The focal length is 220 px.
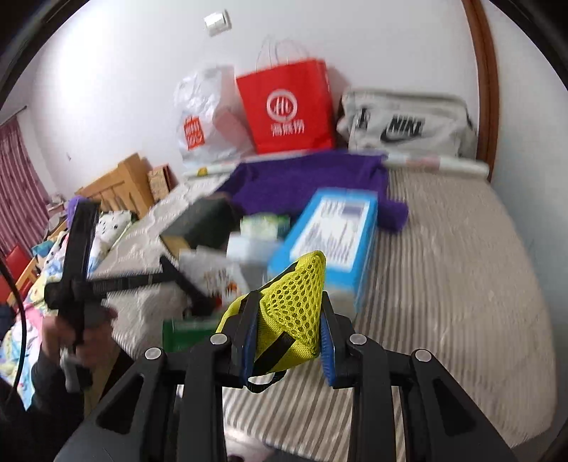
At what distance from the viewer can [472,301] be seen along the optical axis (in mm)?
184

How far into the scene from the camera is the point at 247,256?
22.8cm

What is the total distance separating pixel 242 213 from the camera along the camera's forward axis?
378mm

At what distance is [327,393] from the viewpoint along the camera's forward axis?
16.3 centimetres

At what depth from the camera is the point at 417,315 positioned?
0.196 meters

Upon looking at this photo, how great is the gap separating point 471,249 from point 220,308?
354 millimetres

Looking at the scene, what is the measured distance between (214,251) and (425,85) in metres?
0.693

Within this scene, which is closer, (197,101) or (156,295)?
(156,295)

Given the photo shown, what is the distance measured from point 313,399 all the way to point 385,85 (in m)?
0.707

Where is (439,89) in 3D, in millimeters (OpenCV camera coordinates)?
(435, -438, 401)

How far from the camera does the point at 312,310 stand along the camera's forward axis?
10.2cm

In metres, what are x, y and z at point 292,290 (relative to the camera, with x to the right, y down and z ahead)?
(0.002, 0.024, 0.107)

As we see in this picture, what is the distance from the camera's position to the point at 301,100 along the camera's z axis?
0.470m

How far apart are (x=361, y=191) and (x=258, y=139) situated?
37.2 centimetres

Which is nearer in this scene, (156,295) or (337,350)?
(337,350)

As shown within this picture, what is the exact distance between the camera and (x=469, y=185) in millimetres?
350

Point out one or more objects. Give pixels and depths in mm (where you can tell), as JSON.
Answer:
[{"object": "wooden headboard", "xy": [117, 188], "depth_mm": 1006}, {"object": "yellow mesh pouch", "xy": [298, 306]}]

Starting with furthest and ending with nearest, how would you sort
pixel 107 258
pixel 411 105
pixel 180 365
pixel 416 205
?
pixel 107 258 → pixel 411 105 → pixel 416 205 → pixel 180 365
